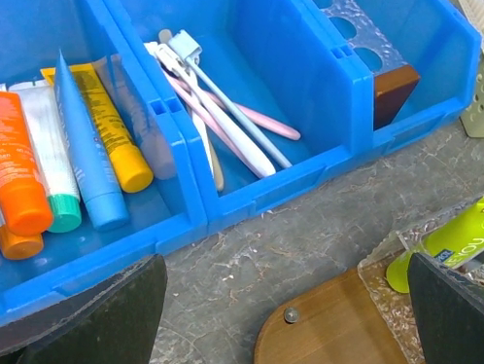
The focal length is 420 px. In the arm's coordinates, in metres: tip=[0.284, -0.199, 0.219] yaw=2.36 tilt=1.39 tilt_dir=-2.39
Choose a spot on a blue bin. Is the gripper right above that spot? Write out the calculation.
Blue bin: at (194, 211)
Going straight down, the gripper lands at: (234, 361)
Offset right in the image ~ -0.039 m
Offset up in the image ~ 0.091 m
Image right, in the arm's axes = (cos(yaw), sin(yaw)) = (cos(2.36), sin(2.36)) = (-0.710, 0.704)
Image up, in the arm's axes = (-sin(yaw), cos(yaw)) = (-0.704, -0.710)
Move = offset right * image right + offset up * image up = -0.039 * (-0.710, 0.704) + 0.091 * (-0.704, -0.710) = (-0.036, -0.092) m
Target = tip + move = (0.284, -0.199) + (-0.036, -0.092) = (0.248, -0.291) m
Length of the move = sqrt((-0.036)**2 + (-0.092)**2) = 0.099 m
Lined up (within 0.02 m)? 0.099 >= 0.02, so no
